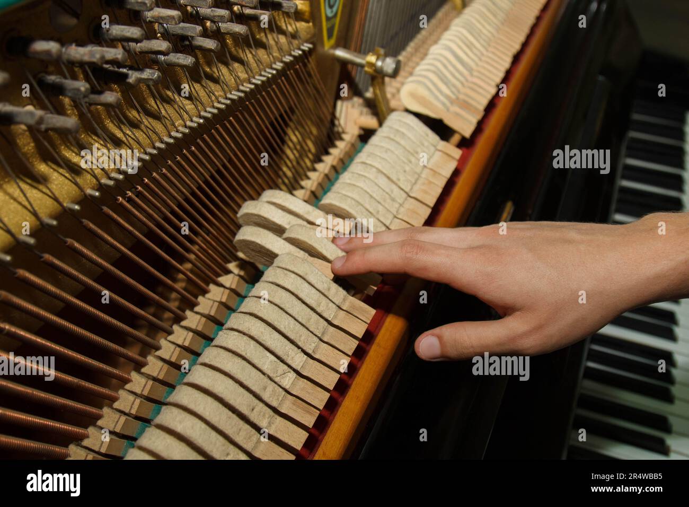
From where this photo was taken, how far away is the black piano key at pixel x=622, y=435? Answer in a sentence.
The black piano key at pixel x=622, y=435 sits about 56.4 cm away.
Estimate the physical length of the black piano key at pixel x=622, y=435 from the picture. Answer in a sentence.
It's about 8.4 cm long.
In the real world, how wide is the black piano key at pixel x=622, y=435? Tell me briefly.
About 1.2 cm.
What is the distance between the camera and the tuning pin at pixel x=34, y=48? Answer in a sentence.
I'd say 35.2 cm.
